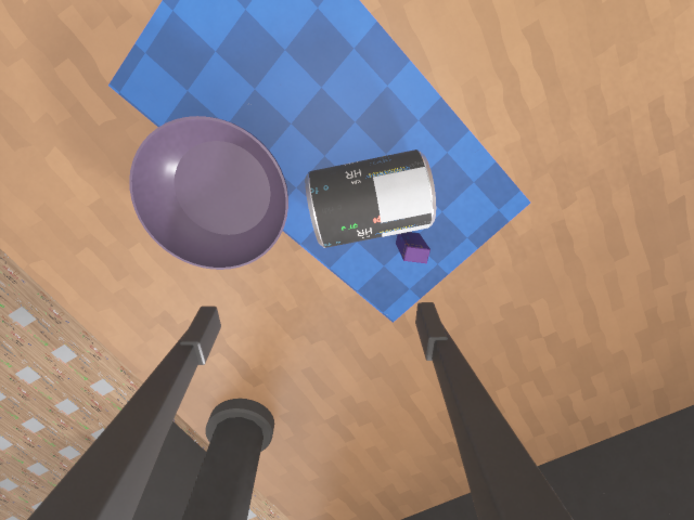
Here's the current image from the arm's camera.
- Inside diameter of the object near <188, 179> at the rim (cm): 13.6 centimeters
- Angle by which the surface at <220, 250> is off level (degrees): 57 deg
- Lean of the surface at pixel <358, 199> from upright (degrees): 72 deg
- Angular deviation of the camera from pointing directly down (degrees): 23 deg
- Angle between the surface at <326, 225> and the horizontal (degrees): 10 deg
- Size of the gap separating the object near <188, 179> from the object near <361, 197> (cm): 1.8 centimeters
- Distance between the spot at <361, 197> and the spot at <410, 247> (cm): 7.7 centimeters
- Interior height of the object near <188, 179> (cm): 4.0 centimeters
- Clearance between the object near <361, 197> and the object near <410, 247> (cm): 1.2 centimeters
